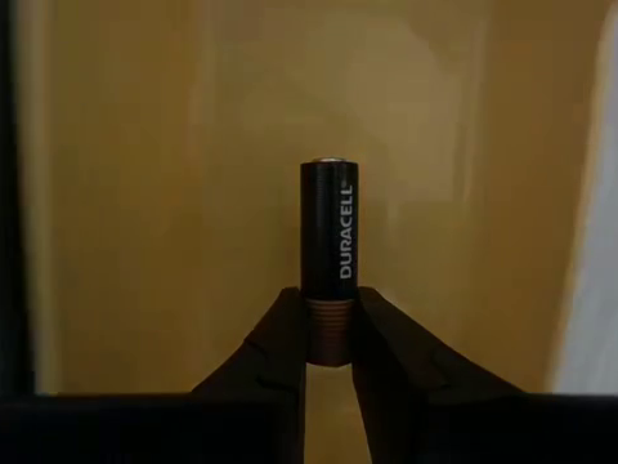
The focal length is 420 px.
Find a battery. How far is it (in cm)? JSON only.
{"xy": [328, 173], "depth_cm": 9.1}
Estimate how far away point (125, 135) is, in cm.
9.5
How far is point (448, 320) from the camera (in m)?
0.12
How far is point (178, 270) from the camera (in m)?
0.12
